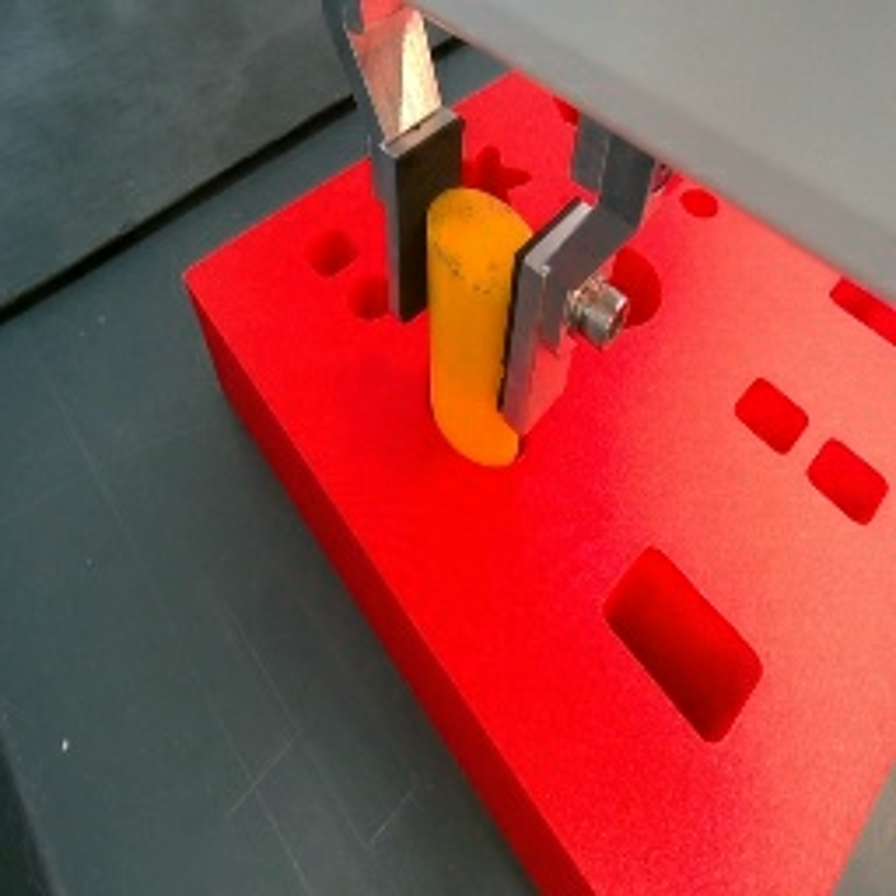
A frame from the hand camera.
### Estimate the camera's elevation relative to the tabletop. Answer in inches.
about 7.1 inches

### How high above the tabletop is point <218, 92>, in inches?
about 1.1 inches

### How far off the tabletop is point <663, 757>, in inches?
about 1.9 inches

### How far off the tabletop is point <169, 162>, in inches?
about 0.7 inches

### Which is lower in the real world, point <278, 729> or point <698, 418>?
point <278, 729>

